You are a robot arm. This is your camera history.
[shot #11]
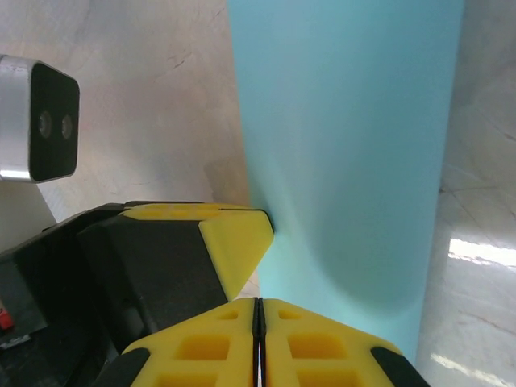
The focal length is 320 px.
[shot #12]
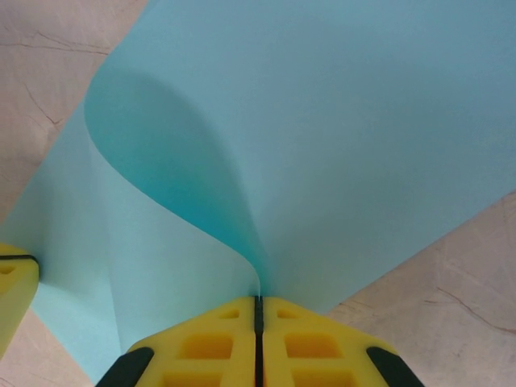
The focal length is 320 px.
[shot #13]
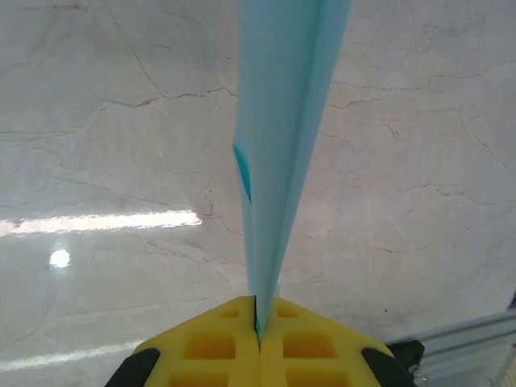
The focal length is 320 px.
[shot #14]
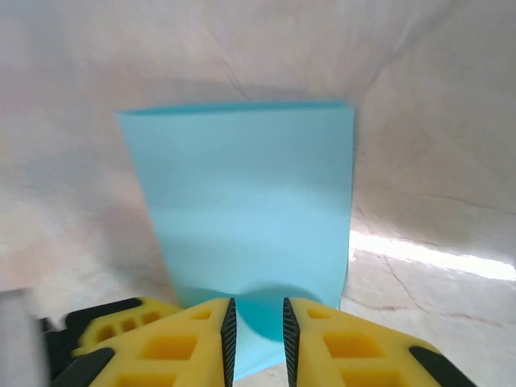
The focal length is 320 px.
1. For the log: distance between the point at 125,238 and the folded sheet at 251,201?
Estimated: 10.7 centimeters.
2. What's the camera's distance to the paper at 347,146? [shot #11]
Roughly 11.2 centimeters.
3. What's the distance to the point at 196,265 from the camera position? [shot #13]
The point at 196,265 sits about 23.2 centimeters away.
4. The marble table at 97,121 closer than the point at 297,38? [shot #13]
Nope
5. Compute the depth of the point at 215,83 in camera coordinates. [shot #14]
Around 12.5 centimeters.
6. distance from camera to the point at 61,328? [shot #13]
The point at 61,328 sits about 21.4 centimeters away.
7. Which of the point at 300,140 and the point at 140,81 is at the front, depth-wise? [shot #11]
The point at 300,140 sits closer.
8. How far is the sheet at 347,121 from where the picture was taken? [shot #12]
8.0 centimeters, roughly.
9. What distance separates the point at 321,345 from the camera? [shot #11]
I'd say 7.0 centimeters.
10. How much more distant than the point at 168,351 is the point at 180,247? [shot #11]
5.7 centimeters more distance.
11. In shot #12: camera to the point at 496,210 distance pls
Its depth is about 7.7 centimeters.
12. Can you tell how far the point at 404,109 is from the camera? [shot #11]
9.5 centimeters.
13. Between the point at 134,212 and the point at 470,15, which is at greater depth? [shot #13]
The point at 470,15 is the farther one.
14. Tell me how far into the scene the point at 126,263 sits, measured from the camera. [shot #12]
It's roughly 11.0 centimeters from the lens.
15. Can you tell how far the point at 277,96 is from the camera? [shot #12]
Maybe 8.3 centimeters.
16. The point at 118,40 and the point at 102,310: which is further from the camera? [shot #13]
That would be the point at 102,310.
